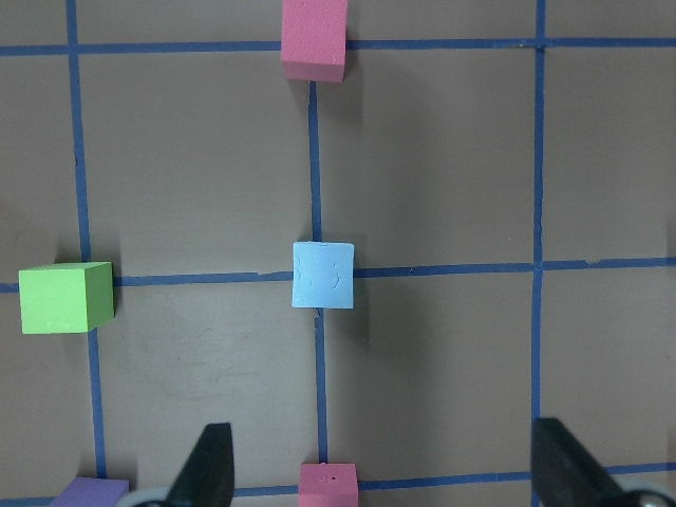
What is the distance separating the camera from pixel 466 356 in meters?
0.54

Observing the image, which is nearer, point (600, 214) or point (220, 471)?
point (220, 471)

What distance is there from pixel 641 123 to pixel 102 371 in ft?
2.09

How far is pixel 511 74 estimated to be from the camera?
1.702 ft

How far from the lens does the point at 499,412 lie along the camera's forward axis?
54.6cm

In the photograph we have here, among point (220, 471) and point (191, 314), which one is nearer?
point (220, 471)

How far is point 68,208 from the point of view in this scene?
0.51 metres

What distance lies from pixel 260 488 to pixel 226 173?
1.129ft

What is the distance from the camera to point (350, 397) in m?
0.54

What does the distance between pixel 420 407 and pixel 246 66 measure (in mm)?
409

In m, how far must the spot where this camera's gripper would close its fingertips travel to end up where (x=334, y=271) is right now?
0.31

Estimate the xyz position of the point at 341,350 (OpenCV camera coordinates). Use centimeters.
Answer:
(0.1, 10.3, 53.2)

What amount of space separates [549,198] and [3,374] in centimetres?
61.2

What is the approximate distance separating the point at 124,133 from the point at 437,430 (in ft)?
1.51

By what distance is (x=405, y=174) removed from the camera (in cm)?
52.1

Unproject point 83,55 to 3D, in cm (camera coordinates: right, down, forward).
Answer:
(-26.0, -20.2, 49.4)

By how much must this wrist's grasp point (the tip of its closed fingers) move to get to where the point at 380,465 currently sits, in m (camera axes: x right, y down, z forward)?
(0.032, 0.175, 0.384)

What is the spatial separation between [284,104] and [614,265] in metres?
0.40

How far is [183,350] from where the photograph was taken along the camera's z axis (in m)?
0.52

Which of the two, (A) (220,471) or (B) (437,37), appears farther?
(B) (437,37)

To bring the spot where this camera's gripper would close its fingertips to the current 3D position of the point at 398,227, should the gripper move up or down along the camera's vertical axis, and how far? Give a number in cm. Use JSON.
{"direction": "up", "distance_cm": 8.7}

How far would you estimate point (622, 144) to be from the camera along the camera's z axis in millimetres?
531

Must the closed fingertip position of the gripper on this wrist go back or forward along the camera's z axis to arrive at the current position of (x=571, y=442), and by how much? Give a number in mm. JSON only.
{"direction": "back", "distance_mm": 33}

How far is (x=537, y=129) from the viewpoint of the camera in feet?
1.72

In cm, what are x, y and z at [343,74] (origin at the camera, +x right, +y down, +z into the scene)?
(0.3, -18.8, 50.9)
